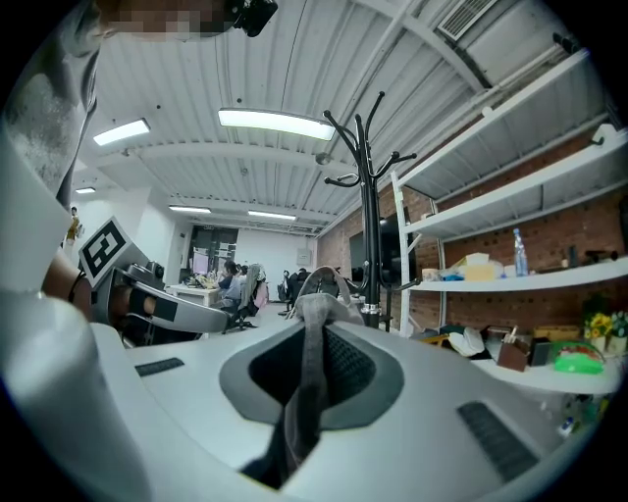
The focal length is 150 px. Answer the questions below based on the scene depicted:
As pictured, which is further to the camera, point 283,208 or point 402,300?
point 283,208

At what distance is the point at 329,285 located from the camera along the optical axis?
1.381m

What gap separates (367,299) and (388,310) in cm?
143.9

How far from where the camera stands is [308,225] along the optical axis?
181.08 inches

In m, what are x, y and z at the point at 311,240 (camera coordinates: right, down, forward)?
(-0.127, -0.247, 5.162)

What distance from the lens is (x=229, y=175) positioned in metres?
2.510

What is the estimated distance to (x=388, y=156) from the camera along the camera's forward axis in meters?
1.930

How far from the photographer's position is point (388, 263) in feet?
4.825

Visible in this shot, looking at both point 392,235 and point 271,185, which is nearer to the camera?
point 392,235

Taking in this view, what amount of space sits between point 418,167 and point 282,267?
4.529m

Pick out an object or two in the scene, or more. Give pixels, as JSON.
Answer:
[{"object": "grey strap", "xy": [312, 334]}]

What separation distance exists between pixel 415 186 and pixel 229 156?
2.387m

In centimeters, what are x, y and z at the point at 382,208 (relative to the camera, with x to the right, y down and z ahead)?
(107.3, -63.2, 221.0)

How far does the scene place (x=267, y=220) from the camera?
14.501 feet

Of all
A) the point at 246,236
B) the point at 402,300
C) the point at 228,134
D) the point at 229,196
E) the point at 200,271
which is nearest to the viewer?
the point at 402,300

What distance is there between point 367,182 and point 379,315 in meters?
0.381

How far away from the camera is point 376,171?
2.303 m

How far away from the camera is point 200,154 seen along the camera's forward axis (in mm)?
1648
